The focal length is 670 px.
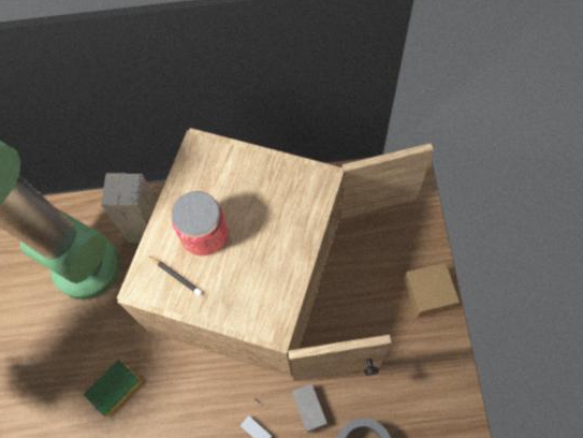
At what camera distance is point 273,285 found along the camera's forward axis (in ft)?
3.786

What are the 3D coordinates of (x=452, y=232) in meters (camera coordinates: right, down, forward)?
(0.508, 0.042, 2.121)

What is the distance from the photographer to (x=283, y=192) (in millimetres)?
1220

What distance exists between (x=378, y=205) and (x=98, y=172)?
3.502ft

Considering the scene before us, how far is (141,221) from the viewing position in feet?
4.355

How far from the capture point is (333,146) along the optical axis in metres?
2.144

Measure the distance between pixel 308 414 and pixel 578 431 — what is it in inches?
39.82

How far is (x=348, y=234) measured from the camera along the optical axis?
1435mm

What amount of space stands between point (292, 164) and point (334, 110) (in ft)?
2.434

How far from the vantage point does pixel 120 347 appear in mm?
1359

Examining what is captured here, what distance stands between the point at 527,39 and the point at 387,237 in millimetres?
1336

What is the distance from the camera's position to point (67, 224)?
1204 millimetres

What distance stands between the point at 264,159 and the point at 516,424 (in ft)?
3.836

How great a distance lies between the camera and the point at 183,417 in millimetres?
1302

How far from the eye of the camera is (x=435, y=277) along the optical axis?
1.339 metres

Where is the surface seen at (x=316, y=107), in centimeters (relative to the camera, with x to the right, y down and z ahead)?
(7.1, -31.8, 191.9)

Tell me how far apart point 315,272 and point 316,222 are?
0.737ft

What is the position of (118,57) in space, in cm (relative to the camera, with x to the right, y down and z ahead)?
(-41.5, -38.8, 160.9)
